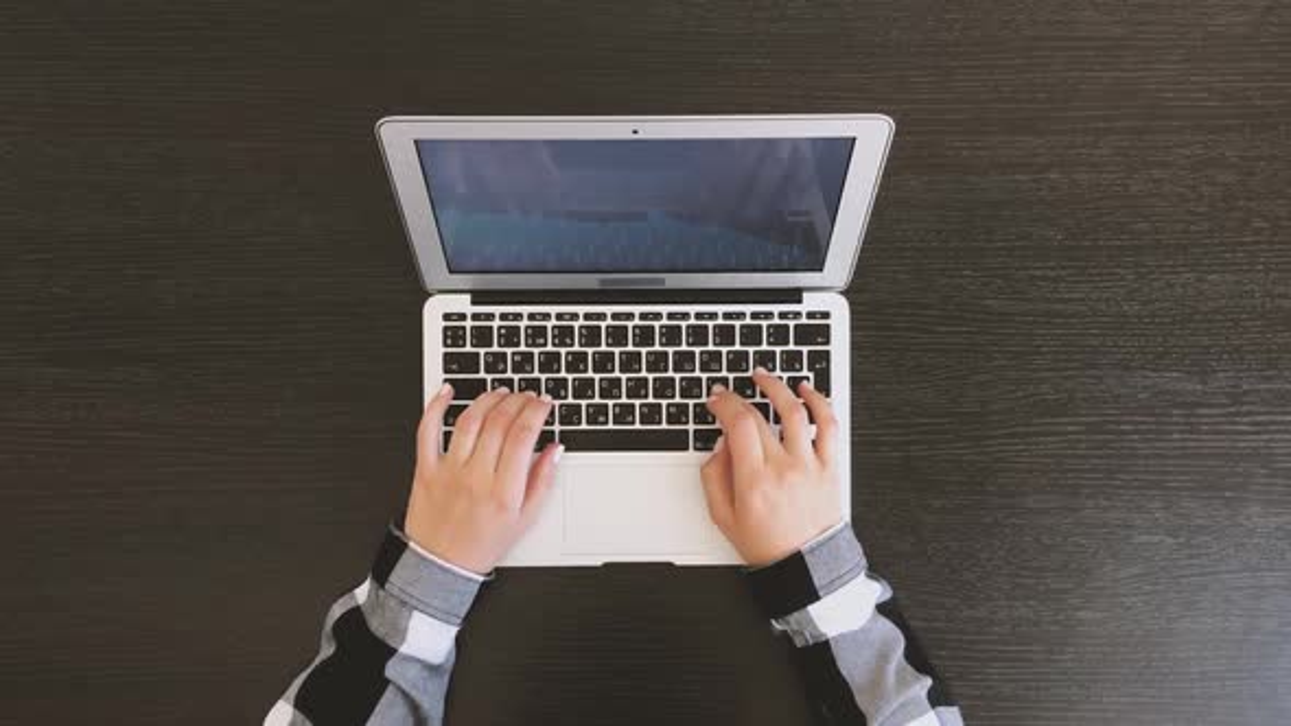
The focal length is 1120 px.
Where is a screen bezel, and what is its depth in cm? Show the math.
Location: (635, 127)
Endpoints: (394, 189), (876, 189)
Size in the image = 876 - 394 = 482 px
True size ~ 29.7 cm
Distance = focal length * true size / size in the image = 1120 * 29.7 / 482 = 69.0 cm
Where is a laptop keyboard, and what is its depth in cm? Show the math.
Location: (629, 370)
Endpoints: (445, 370), (826, 366)
Size in the image = sqrt((826 - 445)**2 + (370 - 366)**2) = 381 px
True size ~ 26.4 cm
Distance = focal length * true size / size in the image = 1120 * 26.4 / 381 = 77.6 cm
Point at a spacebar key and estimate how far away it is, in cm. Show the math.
Location: (624, 438)
Endpoints: (561, 438), (688, 440)
Size in the image = sqrt((688 - 561)**2 + (440 - 438)**2) = 127 px
True size ~ 8.8 cm
Distance = focal length * true size / size in the image = 1120 * 8.8 / 127 = 77.6 cm
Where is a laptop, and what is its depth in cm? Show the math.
Location: (635, 291)
Endpoints: (425, 366), (871, 204)
Size in the image = sqrt((871 - 425)**2 + (366 - 204)**2) = 475 px
True size ~ 32.6 cm
Distance = focal length * true size / size in the image = 1120 * 32.6 / 475 = 76.9 cm
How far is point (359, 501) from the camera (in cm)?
79.4
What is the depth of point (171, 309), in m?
0.793
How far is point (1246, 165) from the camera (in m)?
0.789
